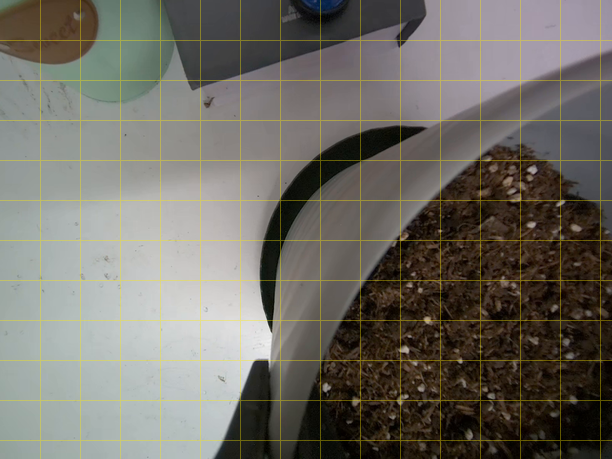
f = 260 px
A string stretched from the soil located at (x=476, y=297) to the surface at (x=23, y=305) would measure 0.357 metres.
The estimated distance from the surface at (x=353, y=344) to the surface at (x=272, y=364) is 0.082 metres.
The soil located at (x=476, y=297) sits 0.153 metres from the camera.
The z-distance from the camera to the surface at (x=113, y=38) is 0.145 metres.
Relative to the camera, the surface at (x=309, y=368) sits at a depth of 0.064 metres.
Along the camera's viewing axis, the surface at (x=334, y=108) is 0.224 metres out.
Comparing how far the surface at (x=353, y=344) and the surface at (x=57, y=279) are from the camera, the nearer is the surface at (x=353, y=344).
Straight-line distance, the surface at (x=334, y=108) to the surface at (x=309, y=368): 0.207 metres.
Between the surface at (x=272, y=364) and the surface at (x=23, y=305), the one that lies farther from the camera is the surface at (x=23, y=305).
